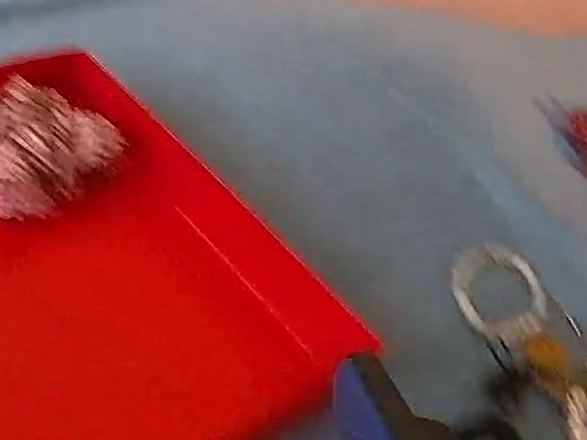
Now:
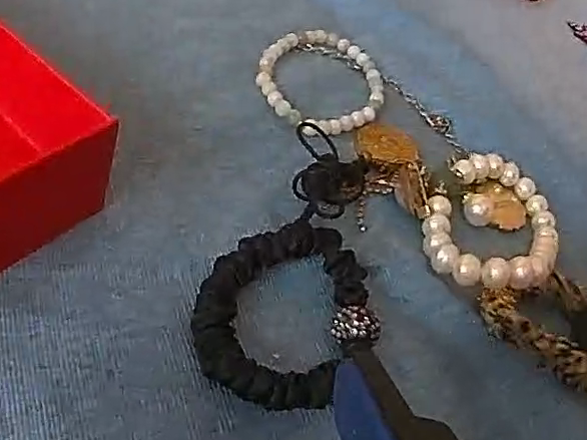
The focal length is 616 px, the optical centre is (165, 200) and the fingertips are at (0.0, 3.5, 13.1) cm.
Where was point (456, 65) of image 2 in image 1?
out of view
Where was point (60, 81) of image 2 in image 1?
[330, 296]
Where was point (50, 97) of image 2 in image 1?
[320, 309]
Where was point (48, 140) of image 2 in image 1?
[320, 350]
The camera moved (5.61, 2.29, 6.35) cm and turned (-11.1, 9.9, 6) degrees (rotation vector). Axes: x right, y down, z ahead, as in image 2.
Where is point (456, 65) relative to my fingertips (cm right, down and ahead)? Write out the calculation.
Same point in image 1: out of view, so can't triangulate
Depth by eye ≈ 26.4 cm
Right of the camera ≈ 13.8 cm
Down from the camera ≈ -6.4 cm
Offset = (right, down, depth) - fingertips = (13.8, -6.4, 26.4) - (0.0, 3.5, 13.1) = (13.8, -9.9, 13.3) cm
Between the fingers? no
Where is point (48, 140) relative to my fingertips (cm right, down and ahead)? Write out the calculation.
Same point in image 1: (320, 350)
Lens distortion: small
Corrected for the turn = (320, 350) rotated by (11.1, -9.9, -6) degrees = (216, 215)
Parallax in x = 216 - 48 = 168 px
Pixels from centre = 216 - 165 = 51 px
Depth = (focal length * move right - pixels from centre * move ahead) / parallax = (616 * 5.61 - 51 * 6.35) / 168 = (3455.76 - 323.85) / 168 = 3131.91 / 168 = 18.6 cm
Right of the camera = (x - centre x) * depth / focal length = (48 - 165) * 18.6 / 616 = -3.5 cm
Down from the camera = (y - centre y) * depth / focal length = (140 - 200) * 18.6 / 616 = -1.8 cm
Offset = (right, down, depth) - fingertips = (-3.5, -1.8, 18.6) - (0.0, 3.5, 13.1) = (-3.5, -5.3, 5.5) cm
Between the fingers? no
